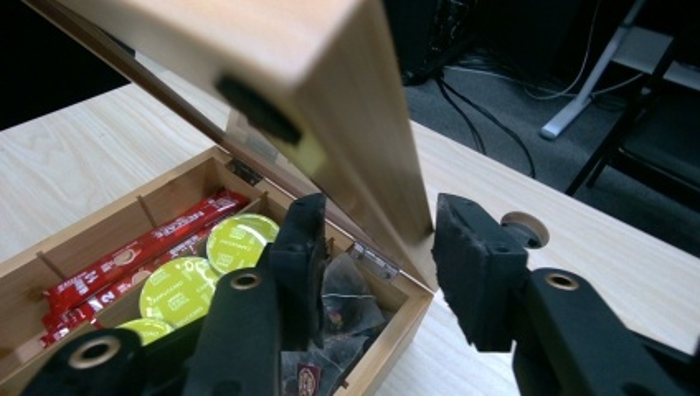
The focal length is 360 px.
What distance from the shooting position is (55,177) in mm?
386

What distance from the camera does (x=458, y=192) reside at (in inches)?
16.15

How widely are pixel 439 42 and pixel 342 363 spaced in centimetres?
184.8

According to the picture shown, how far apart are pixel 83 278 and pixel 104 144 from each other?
241 millimetres

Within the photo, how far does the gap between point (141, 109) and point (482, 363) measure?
1.634 ft

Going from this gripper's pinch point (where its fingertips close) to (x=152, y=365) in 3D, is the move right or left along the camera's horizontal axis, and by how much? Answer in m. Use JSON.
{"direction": "left", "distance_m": 0.042}

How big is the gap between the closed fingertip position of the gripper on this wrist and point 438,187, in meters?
0.316

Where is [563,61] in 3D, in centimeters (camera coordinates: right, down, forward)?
(106.9, -67.7, 177.5)

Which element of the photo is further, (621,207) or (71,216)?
(621,207)

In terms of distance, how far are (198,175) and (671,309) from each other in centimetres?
43.8

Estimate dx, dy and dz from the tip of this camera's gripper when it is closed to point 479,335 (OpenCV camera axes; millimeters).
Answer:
(19, 23, -37)

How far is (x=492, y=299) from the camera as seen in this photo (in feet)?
0.236

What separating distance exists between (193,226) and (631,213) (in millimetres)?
1525

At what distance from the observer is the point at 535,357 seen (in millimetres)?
65

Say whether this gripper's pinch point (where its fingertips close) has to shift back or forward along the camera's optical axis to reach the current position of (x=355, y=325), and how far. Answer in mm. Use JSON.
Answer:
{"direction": "forward", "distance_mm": 122}

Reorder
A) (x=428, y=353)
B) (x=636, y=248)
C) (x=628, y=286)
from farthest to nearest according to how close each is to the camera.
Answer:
(x=636, y=248) > (x=628, y=286) > (x=428, y=353)

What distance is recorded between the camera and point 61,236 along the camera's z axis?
0.813 feet

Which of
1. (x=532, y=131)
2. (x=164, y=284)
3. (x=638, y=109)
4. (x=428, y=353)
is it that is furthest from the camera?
(x=532, y=131)

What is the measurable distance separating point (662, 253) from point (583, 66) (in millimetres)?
1678

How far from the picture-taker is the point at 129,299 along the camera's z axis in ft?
0.736

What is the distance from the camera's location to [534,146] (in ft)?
4.994

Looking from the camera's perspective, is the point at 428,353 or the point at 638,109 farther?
the point at 638,109

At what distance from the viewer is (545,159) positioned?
1.463 m

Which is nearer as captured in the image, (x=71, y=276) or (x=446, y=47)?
(x=71, y=276)

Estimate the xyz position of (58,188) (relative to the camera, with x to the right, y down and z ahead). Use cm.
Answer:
(-30.6, -0.9, 37.4)

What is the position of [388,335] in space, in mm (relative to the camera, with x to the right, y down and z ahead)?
(24, 83, 215)

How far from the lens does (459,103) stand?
171.7 cm
